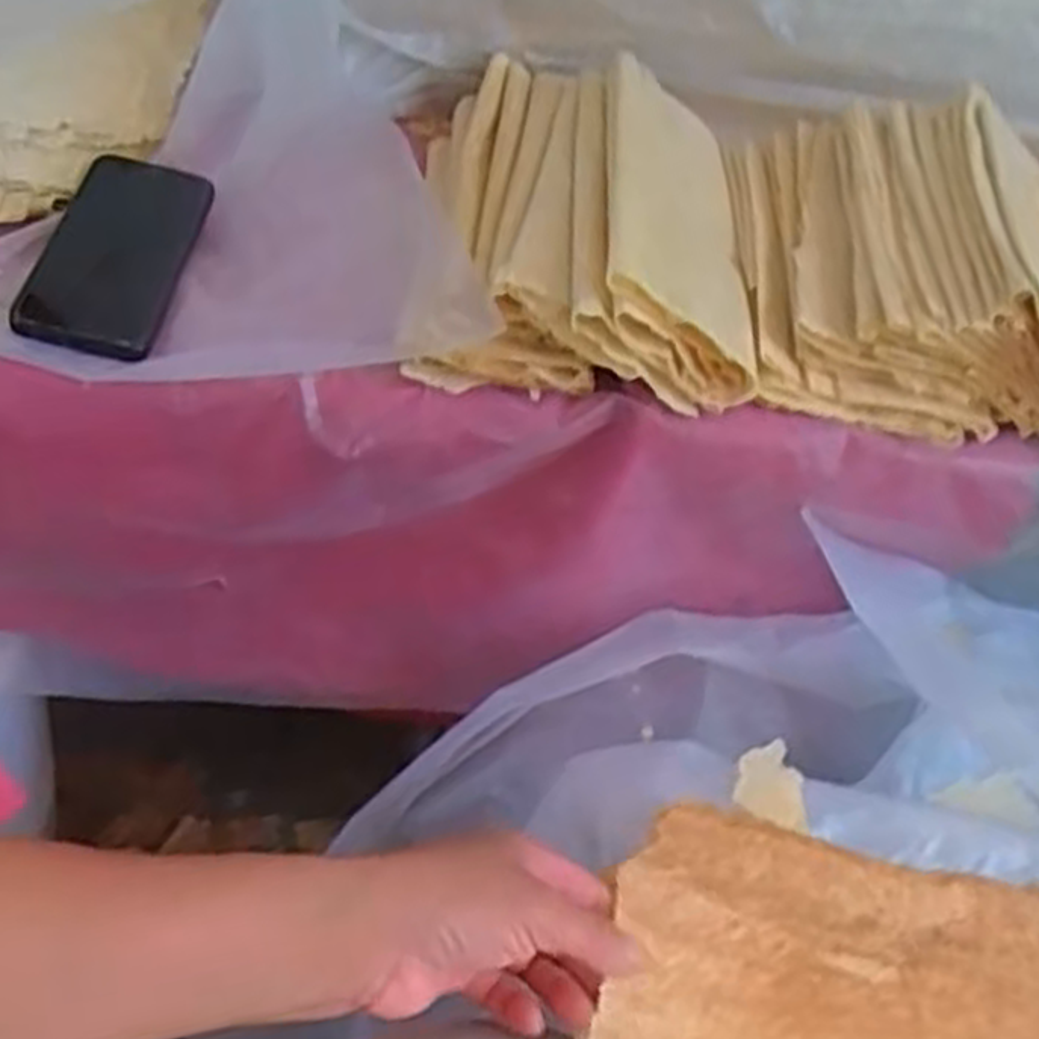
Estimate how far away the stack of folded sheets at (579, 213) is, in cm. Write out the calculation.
Opposite edges: (583, 73), (583, 392)
Physical size: about 19.6 cm
Apparent size = 392 - 73 = 319 px
Focal length: about 1170 px
Distance = focal length * physical size / apparent size = 1170 * 19.6 / 319 = 71.9 cm
